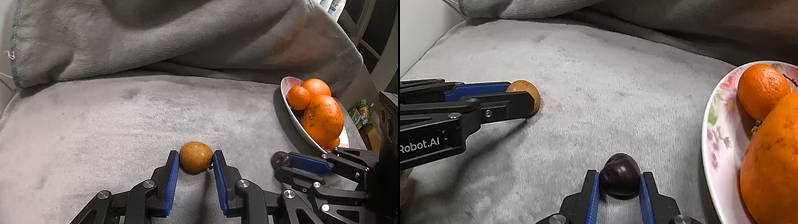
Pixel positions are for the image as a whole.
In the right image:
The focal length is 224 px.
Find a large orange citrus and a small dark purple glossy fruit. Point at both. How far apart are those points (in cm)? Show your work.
Large orange citrus: pixel (796, 168), depth ~ 6.1 cm
Small dark purple glossy fruit: pixel (620, 172), depth ~ 11.6 cm
Gap in the image plane ~ 6.5 cm
Depth gap = 11.6 - 6.1 = 5.5 cm
Total distance = sqrt(gap in the image plane**2 + depth gap**2) = sqrt(6.5**2 + 5.5**2) = 8.5 cm
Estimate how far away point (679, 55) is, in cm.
20.0
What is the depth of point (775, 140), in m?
0.07
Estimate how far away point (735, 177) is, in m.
0.11
